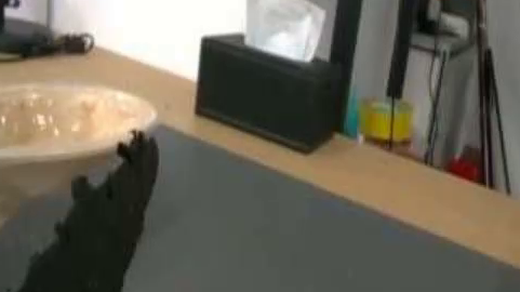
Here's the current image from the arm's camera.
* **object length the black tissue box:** 23.3 centimetres
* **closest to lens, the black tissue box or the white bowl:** the white bowl
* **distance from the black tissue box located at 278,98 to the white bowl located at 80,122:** 30.5 centimetres
